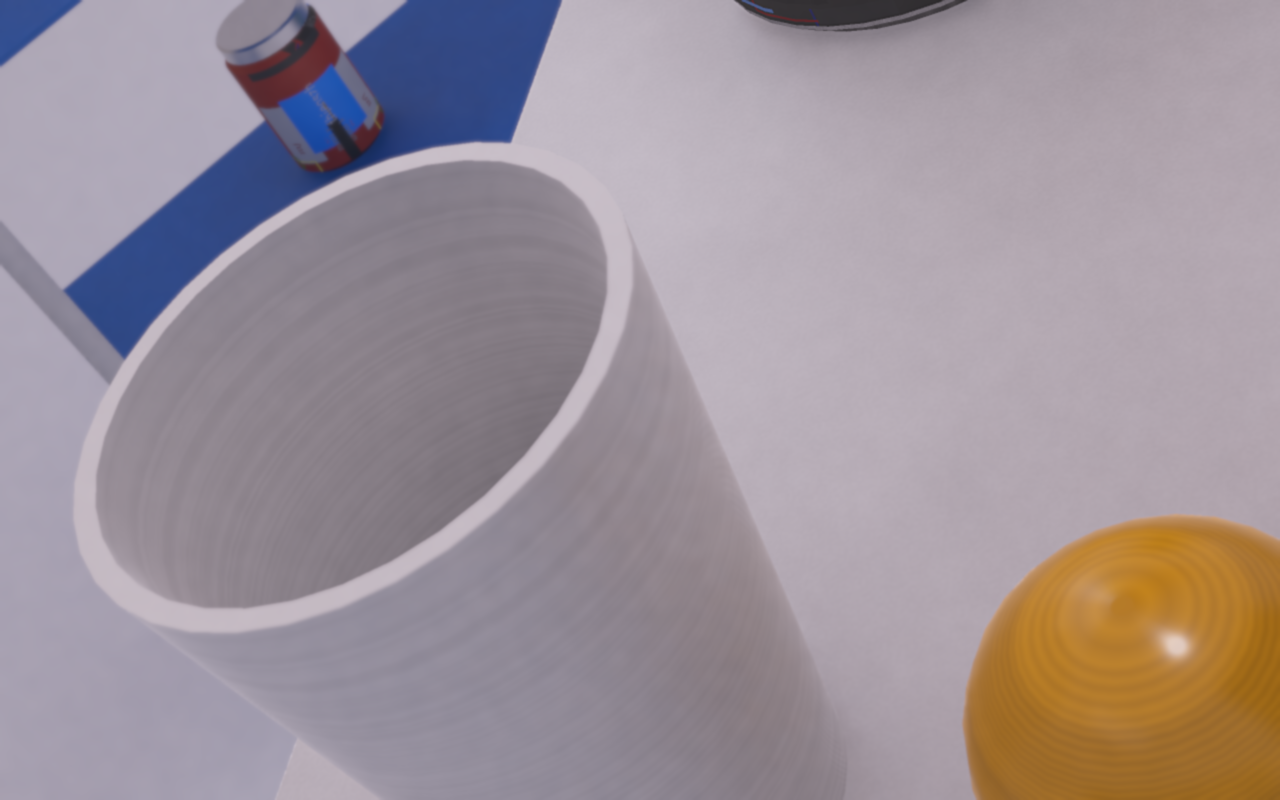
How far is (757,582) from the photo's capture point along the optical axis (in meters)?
0.261

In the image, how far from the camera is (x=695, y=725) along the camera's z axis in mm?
253

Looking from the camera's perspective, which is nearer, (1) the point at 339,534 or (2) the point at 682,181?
(1) the point at 339,534

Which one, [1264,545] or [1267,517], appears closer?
[1264,545]

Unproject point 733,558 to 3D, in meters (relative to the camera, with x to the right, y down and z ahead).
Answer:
(0.011, 0.019, 0.253)

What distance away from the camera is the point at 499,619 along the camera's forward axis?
223 mm

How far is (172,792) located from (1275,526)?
151.7 centimetres

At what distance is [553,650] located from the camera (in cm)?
23.1

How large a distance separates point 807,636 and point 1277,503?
0.227ft

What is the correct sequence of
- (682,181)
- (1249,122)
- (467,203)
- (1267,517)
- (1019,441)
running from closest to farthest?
(467,203) < (1267,517) < (1019,441) < (1249,122) < (682,181)

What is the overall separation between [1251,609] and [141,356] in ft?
0.440

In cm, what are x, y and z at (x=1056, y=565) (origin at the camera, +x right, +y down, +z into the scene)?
(4.7, 1.9, 24.1)

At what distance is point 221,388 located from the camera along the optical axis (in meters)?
0.269

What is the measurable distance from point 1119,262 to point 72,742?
1594 mm

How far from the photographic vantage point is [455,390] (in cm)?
28.4

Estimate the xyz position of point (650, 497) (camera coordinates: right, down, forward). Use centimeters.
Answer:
(0.1, 1.1, 23.3)

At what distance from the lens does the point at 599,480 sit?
22.4cm

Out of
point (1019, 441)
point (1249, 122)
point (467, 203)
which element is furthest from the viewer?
point (1249, 122)

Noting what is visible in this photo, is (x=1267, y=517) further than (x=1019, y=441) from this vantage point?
No

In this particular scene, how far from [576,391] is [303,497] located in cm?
7.0

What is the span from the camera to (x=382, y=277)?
0.273 m

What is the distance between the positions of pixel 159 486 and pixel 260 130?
1.505 metres

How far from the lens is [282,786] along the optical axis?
0.338 meters
